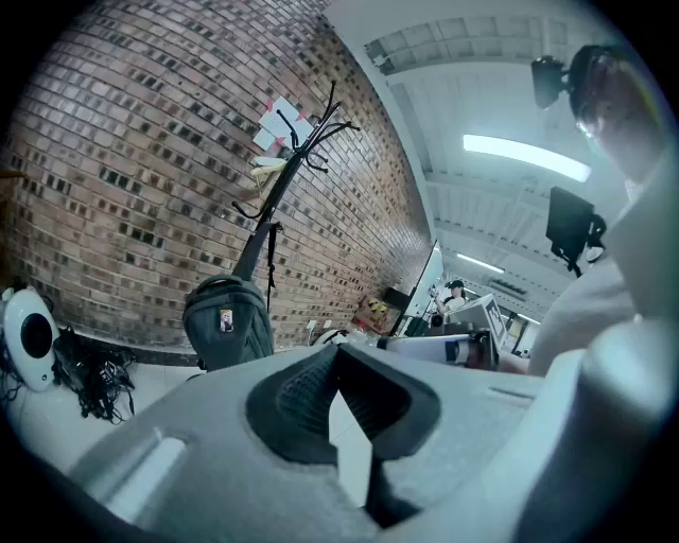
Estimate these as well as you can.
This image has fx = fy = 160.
Compare the depth of the point at (307,325) and the point at (474,182). Which is farther? the point at (474,182)
How much distance separates the camera from the coat rack? I need it in cm. 58.1 cm
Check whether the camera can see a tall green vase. no
How far off is the point at (290,247) from whoever took this picture? I need it in cm. 100.5 cm
